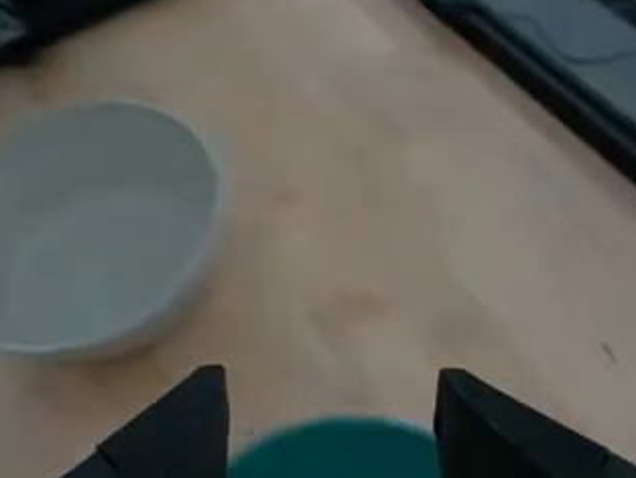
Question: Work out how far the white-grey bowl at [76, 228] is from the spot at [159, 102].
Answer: Roughly 13 cm.

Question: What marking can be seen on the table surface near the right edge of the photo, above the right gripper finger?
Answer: There is a small dark mark on the table surface there.

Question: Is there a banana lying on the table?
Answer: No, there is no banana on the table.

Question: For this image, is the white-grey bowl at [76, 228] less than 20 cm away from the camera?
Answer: no

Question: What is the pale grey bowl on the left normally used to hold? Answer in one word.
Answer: Food

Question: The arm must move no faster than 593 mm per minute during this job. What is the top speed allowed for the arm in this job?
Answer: The arm's top allowed speed is 593 mm per minute.

